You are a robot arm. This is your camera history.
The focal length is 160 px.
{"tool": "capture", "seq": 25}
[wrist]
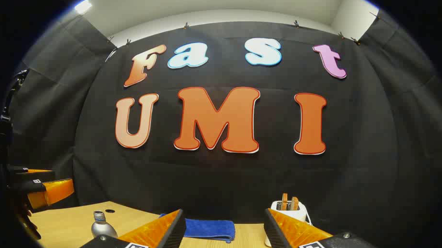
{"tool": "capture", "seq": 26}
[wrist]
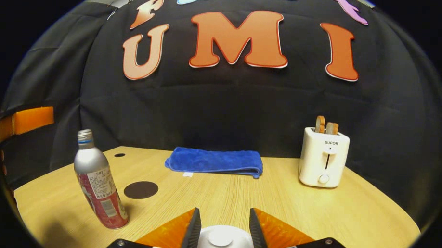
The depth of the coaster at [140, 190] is thirty-three centimetres.
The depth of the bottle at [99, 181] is sixteen centimetres.
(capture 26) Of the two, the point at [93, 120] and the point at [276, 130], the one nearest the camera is the point at [276, 130].
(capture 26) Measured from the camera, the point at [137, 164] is fifty-one centimetres away.
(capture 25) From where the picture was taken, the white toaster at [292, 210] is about thirty-nine centimetres away.
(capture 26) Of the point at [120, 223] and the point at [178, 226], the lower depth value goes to the point at [178, 226].
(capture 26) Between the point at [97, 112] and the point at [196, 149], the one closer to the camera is the point at [196, 149].
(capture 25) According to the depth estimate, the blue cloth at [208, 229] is forty-six centimetres from the camera.
